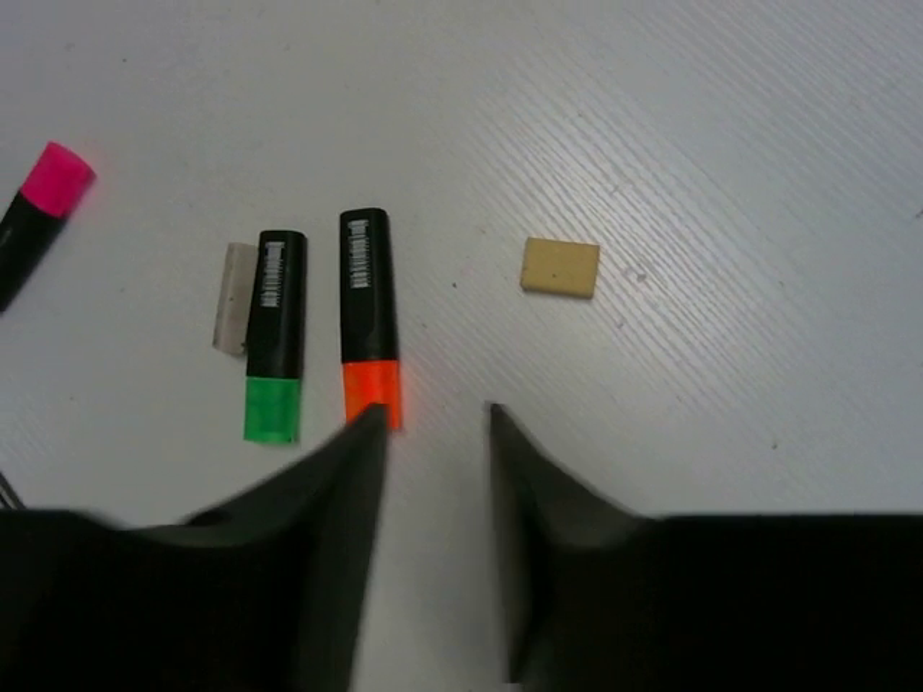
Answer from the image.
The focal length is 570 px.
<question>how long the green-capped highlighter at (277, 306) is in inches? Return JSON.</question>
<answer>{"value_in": 4.1}</answer>
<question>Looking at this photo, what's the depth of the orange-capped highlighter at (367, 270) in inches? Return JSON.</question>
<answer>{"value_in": 10.4}</answer>
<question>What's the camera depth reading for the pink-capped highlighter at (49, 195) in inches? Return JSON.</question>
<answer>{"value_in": 12.0}</answer>
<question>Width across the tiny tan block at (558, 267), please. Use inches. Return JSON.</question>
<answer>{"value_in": 1.2}</answer>
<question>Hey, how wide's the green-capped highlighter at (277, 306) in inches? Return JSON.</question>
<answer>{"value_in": 1.1}</answer>
